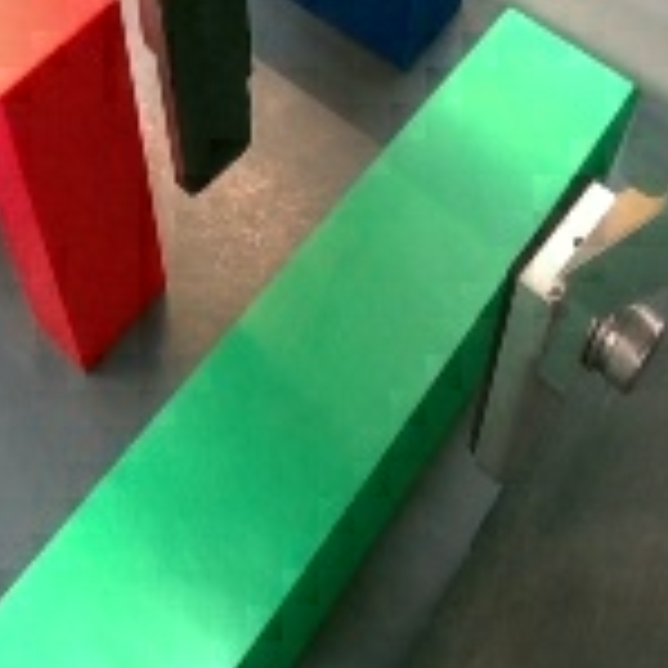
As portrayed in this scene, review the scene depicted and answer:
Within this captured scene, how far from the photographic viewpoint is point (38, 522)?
0.527 ft

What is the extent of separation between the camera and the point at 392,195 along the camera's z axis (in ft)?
0.535

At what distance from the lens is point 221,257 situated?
20.0 cm

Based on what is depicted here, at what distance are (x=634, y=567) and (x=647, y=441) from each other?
0.086 ft

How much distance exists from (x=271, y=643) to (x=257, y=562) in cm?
1.2

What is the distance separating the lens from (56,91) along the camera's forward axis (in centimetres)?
13.8

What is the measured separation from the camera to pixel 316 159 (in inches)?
8.66

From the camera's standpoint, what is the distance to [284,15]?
0.251 metres

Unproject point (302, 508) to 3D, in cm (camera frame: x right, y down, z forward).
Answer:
(-0.6, 2.4, 12.6)

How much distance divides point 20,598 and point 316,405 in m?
0.059

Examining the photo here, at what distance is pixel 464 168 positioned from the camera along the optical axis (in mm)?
168

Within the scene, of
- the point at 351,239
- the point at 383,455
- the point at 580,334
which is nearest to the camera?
the point at 580,334

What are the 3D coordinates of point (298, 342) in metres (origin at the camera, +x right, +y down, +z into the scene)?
(-0.007, 0.002, 0.143)

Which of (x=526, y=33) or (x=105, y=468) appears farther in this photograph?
(x=526, y=33)

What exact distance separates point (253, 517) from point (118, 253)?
0.073 m

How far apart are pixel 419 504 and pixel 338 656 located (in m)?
0.035

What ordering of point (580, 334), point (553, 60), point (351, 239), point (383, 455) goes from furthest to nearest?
1. point (553, 60)
2. point (351, 239)
3. point (383, 455)
4. point (580, 334)

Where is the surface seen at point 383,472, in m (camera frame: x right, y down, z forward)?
(0.010, 0.021, 0.138)

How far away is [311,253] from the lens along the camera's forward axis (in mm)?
154

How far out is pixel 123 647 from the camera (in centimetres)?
11.3

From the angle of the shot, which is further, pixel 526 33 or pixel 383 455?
pixel 526 33

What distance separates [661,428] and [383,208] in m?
0.068
